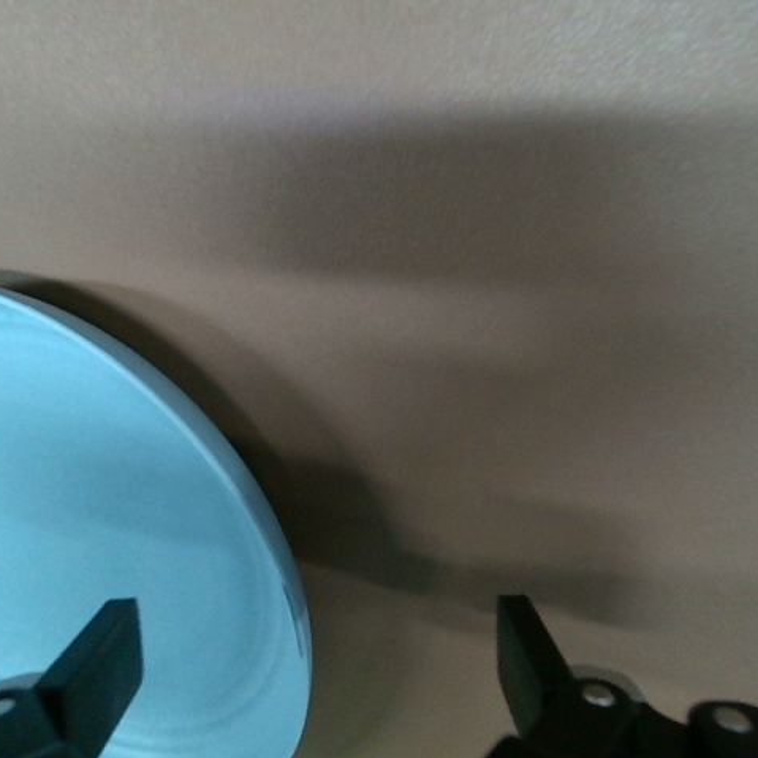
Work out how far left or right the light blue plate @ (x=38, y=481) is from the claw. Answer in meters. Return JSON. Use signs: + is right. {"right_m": -0.097}
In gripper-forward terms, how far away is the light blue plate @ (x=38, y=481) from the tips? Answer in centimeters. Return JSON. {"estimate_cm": 4.3}
